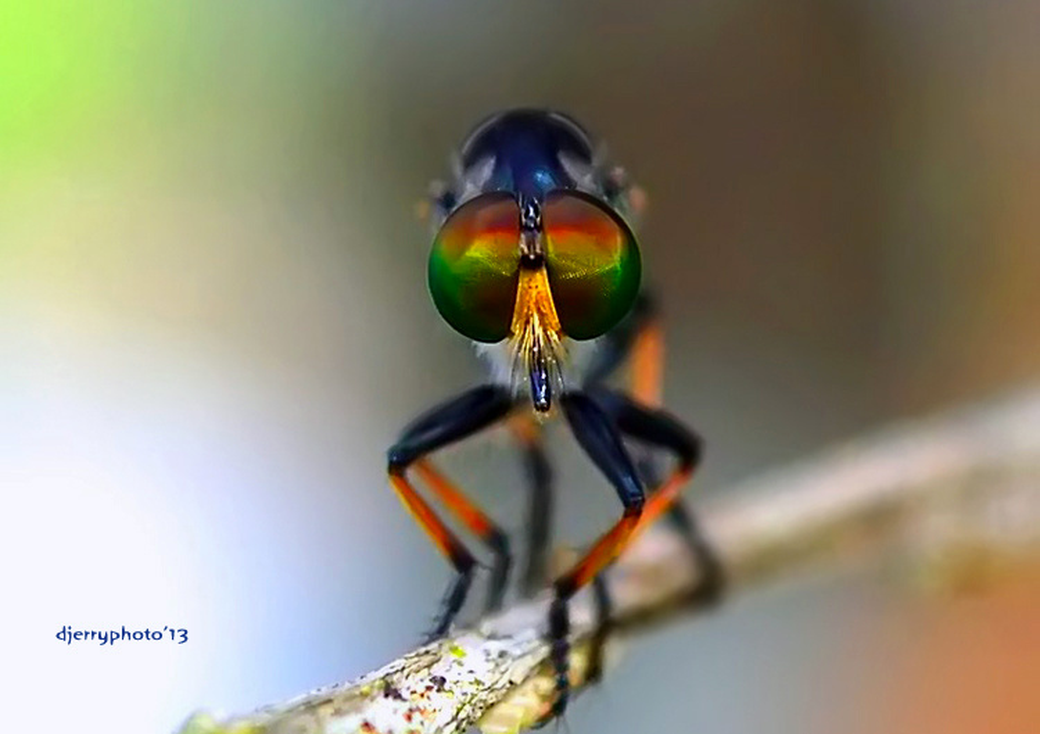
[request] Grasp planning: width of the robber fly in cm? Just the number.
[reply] 0.5
